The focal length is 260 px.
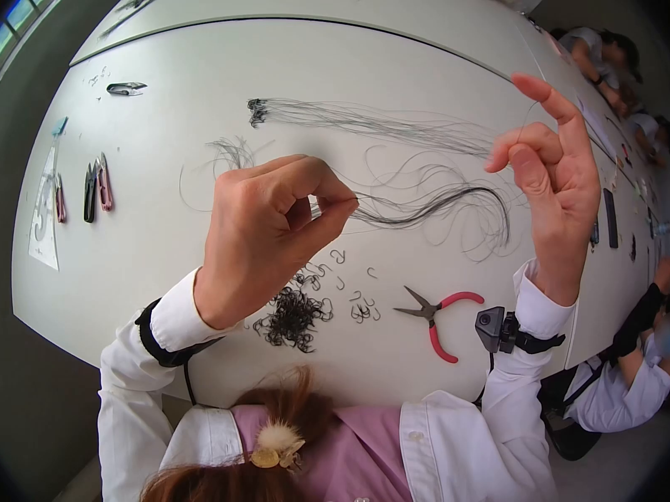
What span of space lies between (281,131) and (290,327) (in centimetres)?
23.0

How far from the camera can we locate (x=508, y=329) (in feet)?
0.700

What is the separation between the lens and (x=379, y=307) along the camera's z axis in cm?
28.7

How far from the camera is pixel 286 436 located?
0.154 m

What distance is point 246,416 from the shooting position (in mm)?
204

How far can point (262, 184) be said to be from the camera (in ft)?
0.375

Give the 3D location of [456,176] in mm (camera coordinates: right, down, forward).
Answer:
(166, -101, 315)

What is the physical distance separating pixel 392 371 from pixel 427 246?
0.158 meters

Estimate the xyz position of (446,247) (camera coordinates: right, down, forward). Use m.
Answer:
(0.140, -0.004, 0.304)

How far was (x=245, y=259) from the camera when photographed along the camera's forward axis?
0.416ft

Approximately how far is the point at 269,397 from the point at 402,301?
18.2 centimetres

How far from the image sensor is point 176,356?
0.561 feet

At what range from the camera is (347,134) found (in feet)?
0.972

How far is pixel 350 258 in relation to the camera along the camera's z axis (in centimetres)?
28.5

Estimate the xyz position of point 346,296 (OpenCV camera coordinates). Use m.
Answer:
(0.013, 0.051, 0.284)
